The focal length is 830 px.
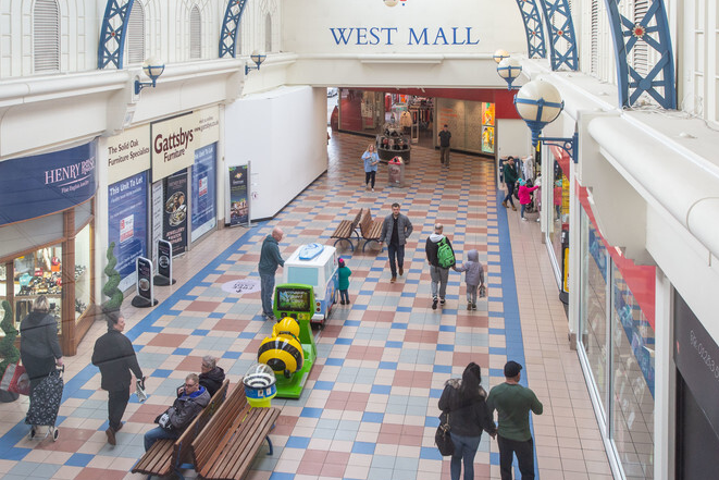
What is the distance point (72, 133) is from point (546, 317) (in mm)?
7431

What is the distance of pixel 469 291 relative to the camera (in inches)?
509

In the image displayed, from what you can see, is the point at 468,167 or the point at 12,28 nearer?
the point at 12,28

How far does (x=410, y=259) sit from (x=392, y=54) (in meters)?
9.72

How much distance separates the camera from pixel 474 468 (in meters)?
8.15

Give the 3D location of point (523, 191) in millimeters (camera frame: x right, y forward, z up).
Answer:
(3978, 20018, 1187)

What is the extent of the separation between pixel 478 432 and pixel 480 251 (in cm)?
987

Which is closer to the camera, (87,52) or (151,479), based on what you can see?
(151,479)

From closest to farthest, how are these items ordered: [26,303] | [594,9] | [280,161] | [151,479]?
[151,479] < [26,303] < [594,9] < [280,161]

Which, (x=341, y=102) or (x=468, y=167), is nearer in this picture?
(x=468, y=167)

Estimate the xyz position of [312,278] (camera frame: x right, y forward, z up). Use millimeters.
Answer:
(-671, 11888, -545)

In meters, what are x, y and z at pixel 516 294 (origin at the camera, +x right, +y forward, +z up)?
(2.64, 13.98, -0.92)

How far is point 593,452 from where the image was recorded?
8.36m

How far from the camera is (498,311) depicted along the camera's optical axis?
13040 mm

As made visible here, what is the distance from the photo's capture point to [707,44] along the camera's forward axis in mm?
5404

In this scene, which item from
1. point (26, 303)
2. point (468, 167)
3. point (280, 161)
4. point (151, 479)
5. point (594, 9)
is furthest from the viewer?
point (468, 167)

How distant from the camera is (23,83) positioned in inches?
366

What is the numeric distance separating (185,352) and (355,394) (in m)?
2.65

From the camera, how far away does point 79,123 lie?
1150 cm

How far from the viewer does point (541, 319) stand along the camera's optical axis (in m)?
12.6

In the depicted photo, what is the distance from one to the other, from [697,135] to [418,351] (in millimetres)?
7042

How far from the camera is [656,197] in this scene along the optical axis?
11.6 feet

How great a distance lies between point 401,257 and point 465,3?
37.8 feet
